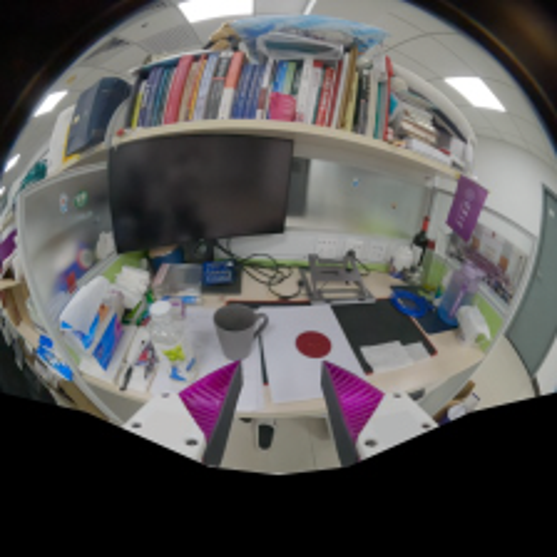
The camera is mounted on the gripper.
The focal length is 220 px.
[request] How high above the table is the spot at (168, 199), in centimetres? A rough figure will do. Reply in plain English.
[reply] It's 29 centimetres up.
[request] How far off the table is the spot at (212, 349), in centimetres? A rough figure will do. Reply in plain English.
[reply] It's 0 centimetres up.
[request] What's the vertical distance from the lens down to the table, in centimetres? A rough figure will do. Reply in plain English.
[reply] It's 38 centimetres up.
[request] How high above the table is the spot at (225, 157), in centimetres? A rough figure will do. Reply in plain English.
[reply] It's 40 centimetres up.
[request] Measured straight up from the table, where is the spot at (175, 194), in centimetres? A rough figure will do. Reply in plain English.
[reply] It's 30 centimetres up.
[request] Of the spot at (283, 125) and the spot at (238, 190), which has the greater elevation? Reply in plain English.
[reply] It's the spot at (283, 125).
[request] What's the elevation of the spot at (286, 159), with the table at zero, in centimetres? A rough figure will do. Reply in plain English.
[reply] It's 40 centimetres up.
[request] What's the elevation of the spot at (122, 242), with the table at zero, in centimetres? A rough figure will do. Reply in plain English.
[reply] It's 18 centimetres up.
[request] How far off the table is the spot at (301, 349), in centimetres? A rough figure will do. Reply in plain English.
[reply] Its height is 0 centimetres.
